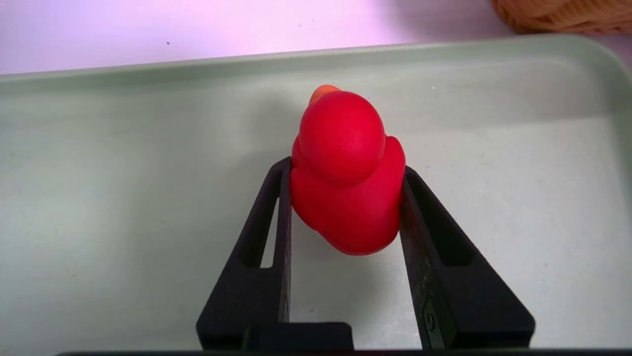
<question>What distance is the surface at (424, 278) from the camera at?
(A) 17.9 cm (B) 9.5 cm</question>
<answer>(B) 9.5 cm</answer>
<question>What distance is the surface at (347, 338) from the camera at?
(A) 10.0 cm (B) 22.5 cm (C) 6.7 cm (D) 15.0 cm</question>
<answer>(C) 6.7 cm</answer>
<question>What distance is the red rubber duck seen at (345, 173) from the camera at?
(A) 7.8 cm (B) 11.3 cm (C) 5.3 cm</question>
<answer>(B) 11.3 cm</answer>
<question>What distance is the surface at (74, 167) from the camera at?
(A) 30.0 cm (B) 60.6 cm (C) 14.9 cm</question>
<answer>(C) 14.9 cm</answer>
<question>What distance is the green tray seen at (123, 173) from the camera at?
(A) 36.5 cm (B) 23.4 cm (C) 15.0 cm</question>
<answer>(C) 15.0 cm</answer>
